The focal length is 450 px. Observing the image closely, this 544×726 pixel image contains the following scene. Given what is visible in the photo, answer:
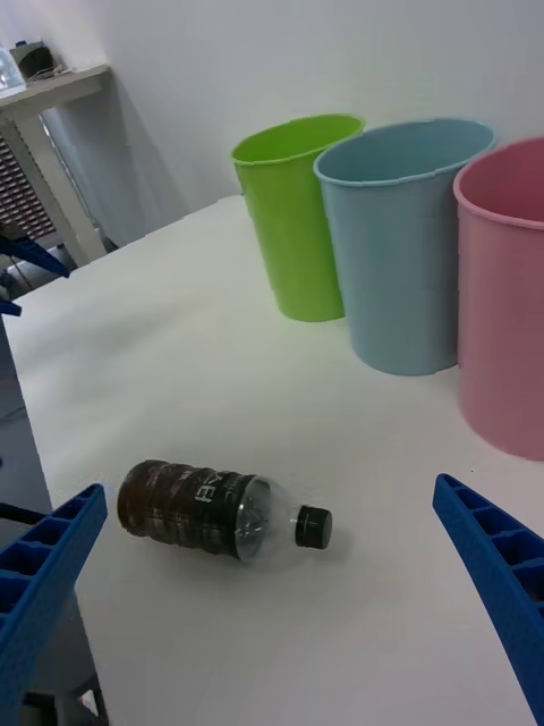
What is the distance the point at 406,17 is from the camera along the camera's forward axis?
55.1cm

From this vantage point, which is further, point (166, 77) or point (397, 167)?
point (166, 77)

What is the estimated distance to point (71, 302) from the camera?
861 mm

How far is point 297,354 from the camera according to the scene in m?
0.582

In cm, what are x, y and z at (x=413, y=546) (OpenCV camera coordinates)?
(11.9, 14.6, 36.0)

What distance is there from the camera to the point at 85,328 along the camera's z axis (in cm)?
76.7

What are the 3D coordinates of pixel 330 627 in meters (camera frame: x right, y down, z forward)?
(0.047, 0.195, 0.329)

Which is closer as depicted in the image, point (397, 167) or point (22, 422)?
point (397, 167)

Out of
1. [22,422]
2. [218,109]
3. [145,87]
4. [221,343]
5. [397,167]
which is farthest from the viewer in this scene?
[22,422]

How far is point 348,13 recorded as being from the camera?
0.625m

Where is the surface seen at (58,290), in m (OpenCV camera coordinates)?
(-0.433, -0.157, 0.921)

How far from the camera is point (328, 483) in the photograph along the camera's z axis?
42.3 cm

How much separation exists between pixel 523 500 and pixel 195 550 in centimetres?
28.5

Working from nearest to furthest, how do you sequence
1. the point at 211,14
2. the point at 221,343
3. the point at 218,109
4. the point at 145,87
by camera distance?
the point at 221,343 → the point at 211,14 → the point at 218,109 → the point at 145,87

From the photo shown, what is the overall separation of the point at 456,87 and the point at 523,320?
0.384 m

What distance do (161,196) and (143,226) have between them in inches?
21.11

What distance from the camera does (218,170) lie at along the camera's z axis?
1.275 m

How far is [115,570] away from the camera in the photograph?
40.8 cm

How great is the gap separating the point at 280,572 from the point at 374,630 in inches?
3.35

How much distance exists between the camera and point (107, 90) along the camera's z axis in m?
1.761

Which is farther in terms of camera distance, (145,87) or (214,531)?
(145,87)

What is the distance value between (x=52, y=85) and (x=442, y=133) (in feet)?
5.916

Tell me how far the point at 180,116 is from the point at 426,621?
4.579ft
